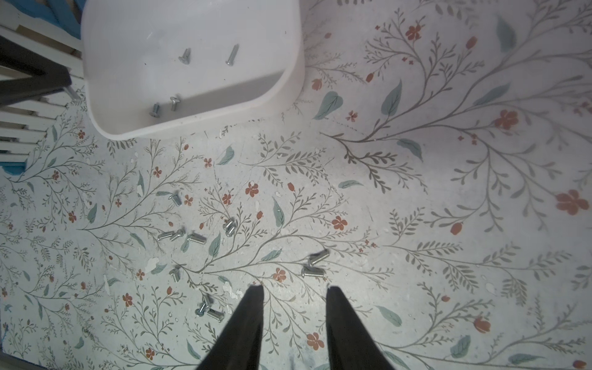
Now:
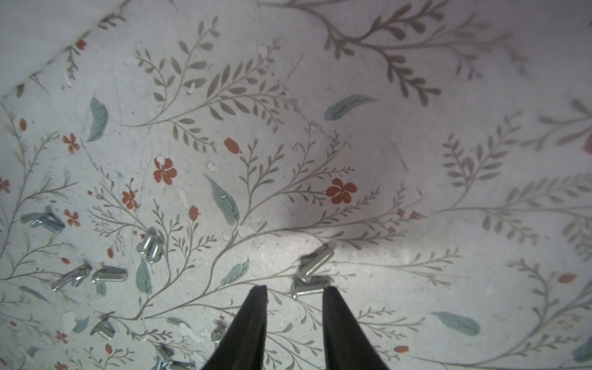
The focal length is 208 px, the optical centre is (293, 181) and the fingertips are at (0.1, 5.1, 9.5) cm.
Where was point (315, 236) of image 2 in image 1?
[321, 243]
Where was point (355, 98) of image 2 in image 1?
[353, 181]
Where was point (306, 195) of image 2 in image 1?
[321, 220]
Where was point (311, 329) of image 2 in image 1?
[306, 302]
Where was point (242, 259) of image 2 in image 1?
[278, 248]
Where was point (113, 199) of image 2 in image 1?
[217, 196]
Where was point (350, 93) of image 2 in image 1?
[351, 178]
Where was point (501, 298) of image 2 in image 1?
[413, 304]
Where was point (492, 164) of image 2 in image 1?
[411, 228]
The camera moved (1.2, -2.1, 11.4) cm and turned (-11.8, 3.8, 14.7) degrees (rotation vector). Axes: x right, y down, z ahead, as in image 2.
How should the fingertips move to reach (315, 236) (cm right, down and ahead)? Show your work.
Match in image 1: (321, 243)
Lens distortion: small, but non-square pixels can throw off triangulation
Estimated depth ≈ 11.9 cm
Right of the camera ≈ 1.3 cm
Down from the camera ≈ 2.9 cm
Offset = (right, down, depth) − fingertips = (1.3, 2.9, 11.9) − (0.1, 5.1, 9.5) = (1.2, -2.2, 2.4) cm
Would the fingertips close on that exact spot? no
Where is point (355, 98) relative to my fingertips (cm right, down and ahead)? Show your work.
Match in image 1: (353, 181)
Lens distortion: small, but non-square pixels can throw off triangulation
Estimated depth ≈ 9.7 cm
Right of the camera ≈ 2.9 cm
Down from the camera ≈ -3.6 cm
Offset = (right, down, depth) − fingertips = (2.9, -3.6, 9.7) − (0.1, 5.1, 9.5) = (2.8, -8.7, 0.2) cm
Would the fingertips close on that exact spot? no
